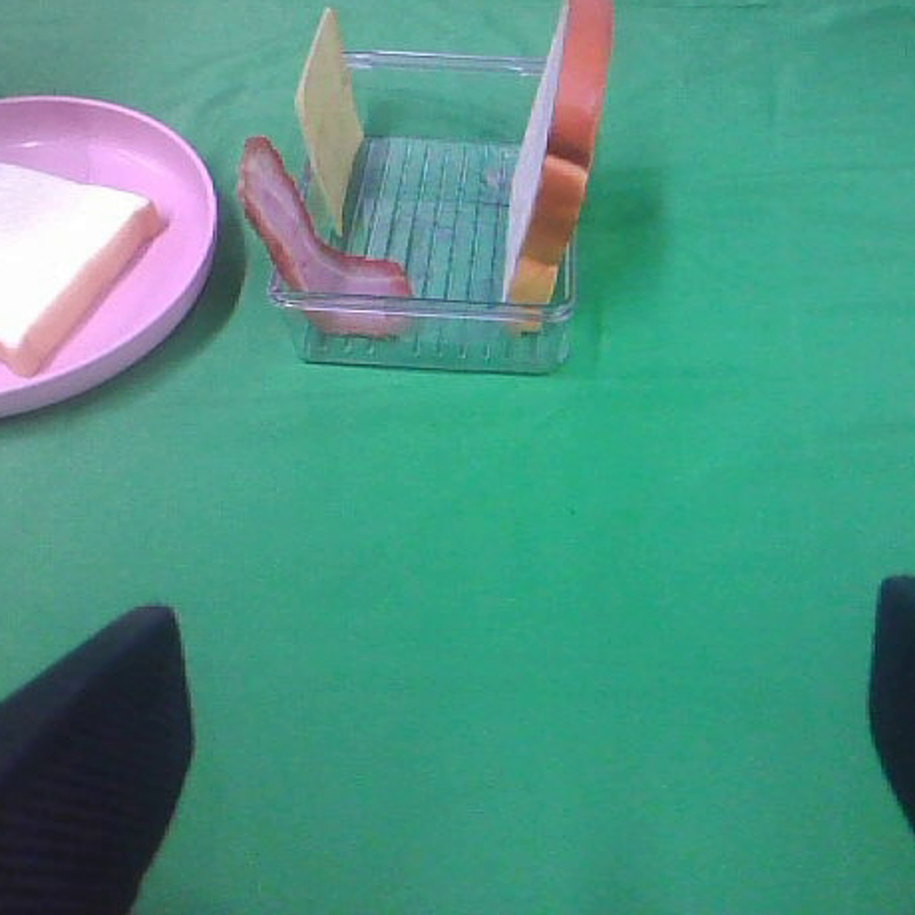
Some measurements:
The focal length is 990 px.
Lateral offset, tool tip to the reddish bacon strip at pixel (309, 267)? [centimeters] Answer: 8.6 centimeters to the left or so.
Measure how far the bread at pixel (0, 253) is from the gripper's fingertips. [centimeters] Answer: The gap is 42.4 centimeters.
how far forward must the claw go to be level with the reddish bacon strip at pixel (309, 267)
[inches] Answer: The reddish bacon strip at pixel (309, 267) is 13.4 inches ahead.
